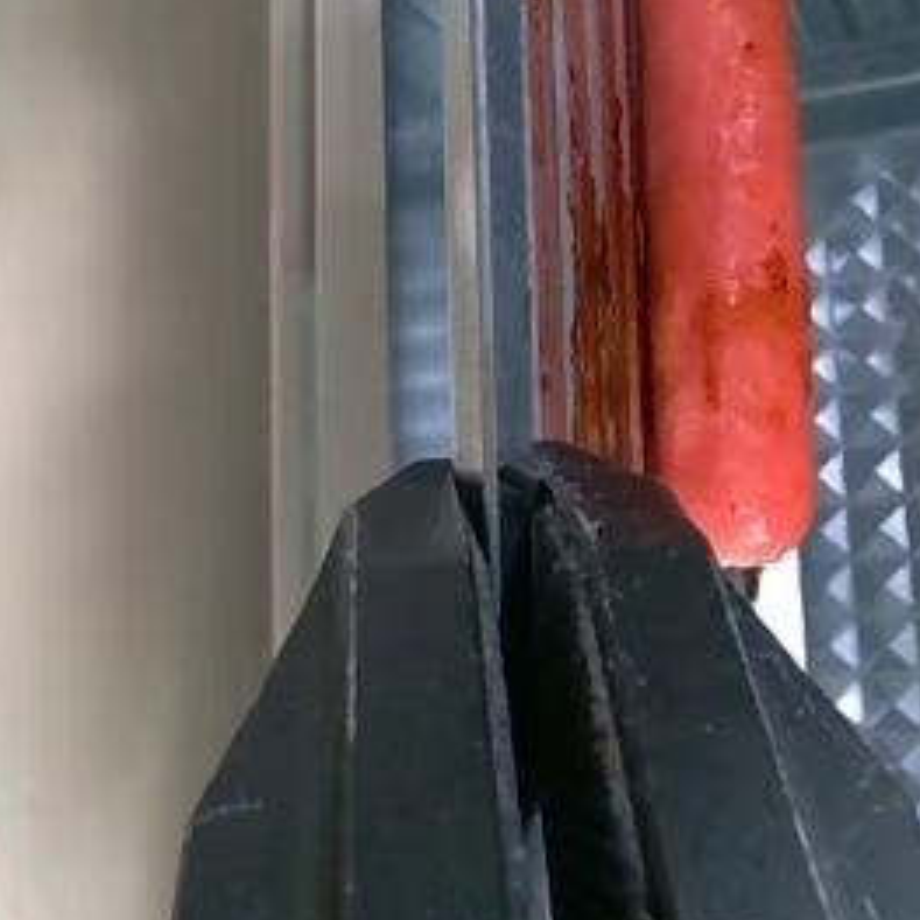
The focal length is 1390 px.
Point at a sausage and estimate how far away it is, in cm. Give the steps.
Pixel: (715, 134)
Opposite edges: (640, 116), (794, 110)
Size in the image = √((794 - 640)² + (116 - 110)²) = 154 px
Real size ≈ 1.6 cm
Depth = focal length × real size / size in the image = 1390 × 1.6 / 154 = 14.4 cm
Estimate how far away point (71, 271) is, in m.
0.22
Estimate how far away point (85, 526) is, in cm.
21.2
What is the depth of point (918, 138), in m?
0.31
